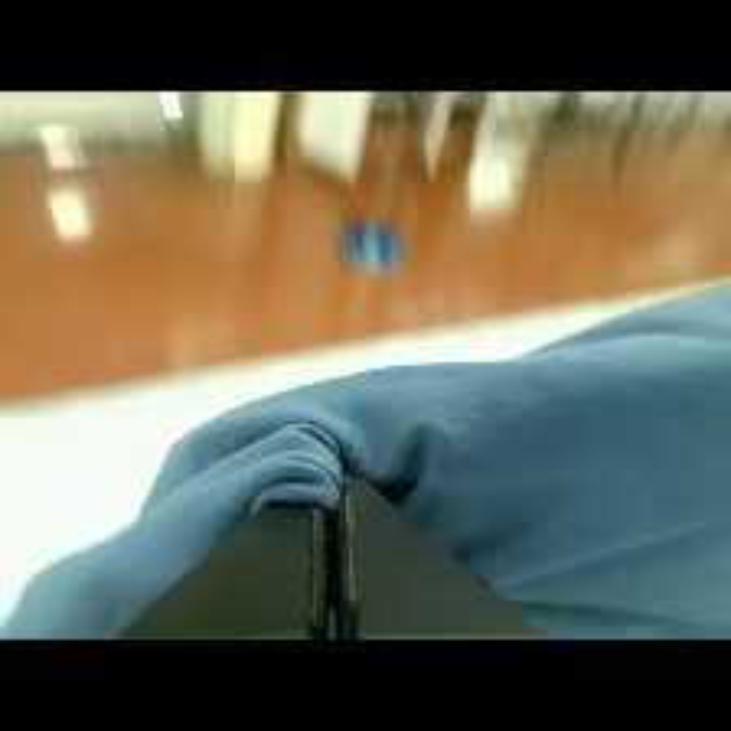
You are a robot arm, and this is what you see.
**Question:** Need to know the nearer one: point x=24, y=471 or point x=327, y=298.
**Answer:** Point x=24, y=471.

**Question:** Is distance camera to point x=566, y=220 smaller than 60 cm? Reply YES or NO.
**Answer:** NO.

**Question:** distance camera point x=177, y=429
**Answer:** 81 cm.

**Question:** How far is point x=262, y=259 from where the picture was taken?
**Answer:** 102 cm.

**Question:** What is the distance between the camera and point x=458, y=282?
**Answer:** 108 cm.

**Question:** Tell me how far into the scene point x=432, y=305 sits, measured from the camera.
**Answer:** 103 cm.

